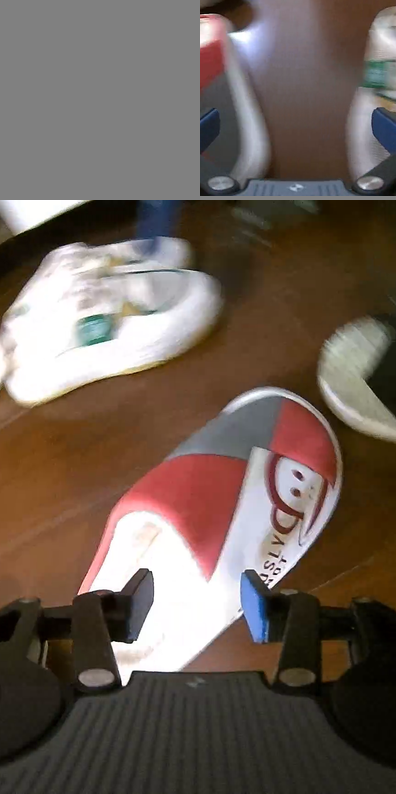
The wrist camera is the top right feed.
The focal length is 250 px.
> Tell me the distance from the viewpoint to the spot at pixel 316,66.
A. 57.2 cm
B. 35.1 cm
B
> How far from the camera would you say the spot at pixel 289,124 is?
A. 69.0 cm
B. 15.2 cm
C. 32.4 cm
C
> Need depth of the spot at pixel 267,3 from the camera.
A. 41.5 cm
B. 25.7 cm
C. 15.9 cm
A
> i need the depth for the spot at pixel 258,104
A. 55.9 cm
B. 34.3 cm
B
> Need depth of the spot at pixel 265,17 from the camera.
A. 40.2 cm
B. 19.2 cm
A
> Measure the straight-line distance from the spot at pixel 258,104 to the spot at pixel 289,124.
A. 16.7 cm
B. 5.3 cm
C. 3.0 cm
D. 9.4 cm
B
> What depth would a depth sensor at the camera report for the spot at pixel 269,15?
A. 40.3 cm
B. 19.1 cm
A
